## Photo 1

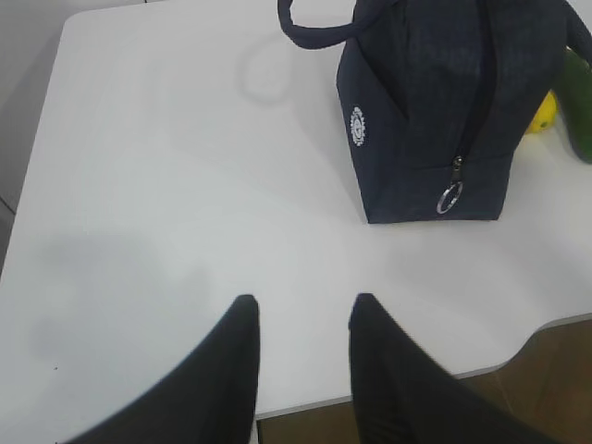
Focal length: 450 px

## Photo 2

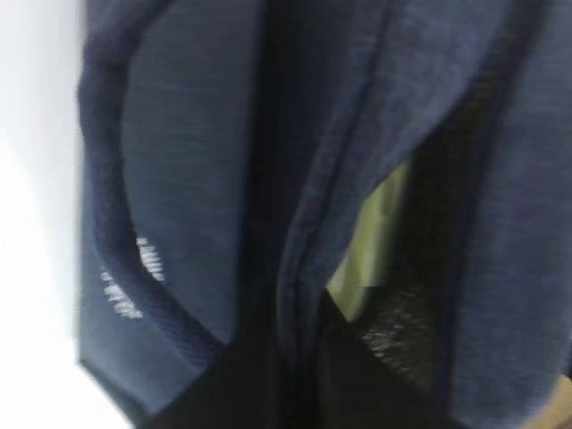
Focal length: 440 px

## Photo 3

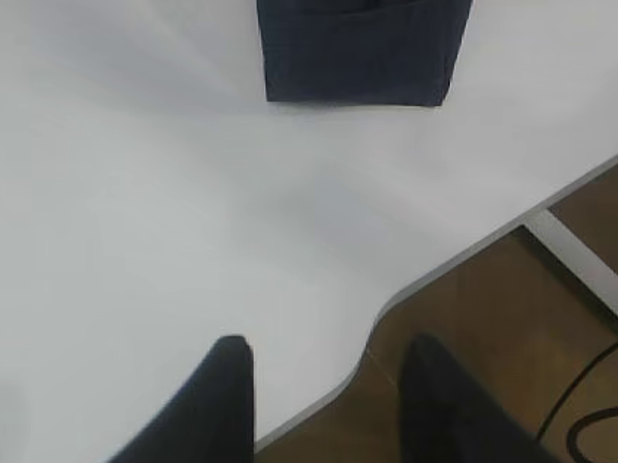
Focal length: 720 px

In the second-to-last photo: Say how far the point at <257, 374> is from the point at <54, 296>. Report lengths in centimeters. 20.6 cm
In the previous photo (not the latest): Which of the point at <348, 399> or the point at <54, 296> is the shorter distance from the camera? the point at <348, 399>
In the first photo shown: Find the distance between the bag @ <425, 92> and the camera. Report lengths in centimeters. 30.3 cm
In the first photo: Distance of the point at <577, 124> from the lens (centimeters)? 45.8 cm
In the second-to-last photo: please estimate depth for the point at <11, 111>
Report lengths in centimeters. 21.5 cm
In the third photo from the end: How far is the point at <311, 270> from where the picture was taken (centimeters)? 39.6 cm
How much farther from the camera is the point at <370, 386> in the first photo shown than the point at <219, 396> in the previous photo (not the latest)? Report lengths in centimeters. 2.4 cm
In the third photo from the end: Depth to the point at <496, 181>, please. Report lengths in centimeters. 37.2 cm
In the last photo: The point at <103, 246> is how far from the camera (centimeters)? 39.9 cm
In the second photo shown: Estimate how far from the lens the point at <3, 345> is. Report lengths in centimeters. 23.1 cm
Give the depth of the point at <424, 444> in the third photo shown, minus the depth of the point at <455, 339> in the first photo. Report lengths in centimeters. -25.5 cm
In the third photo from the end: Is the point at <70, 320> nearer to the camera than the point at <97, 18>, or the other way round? the point at <70, 320>
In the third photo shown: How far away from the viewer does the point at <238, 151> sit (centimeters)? 44.1 cm
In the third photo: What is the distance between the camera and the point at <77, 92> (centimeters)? 45.6 cm
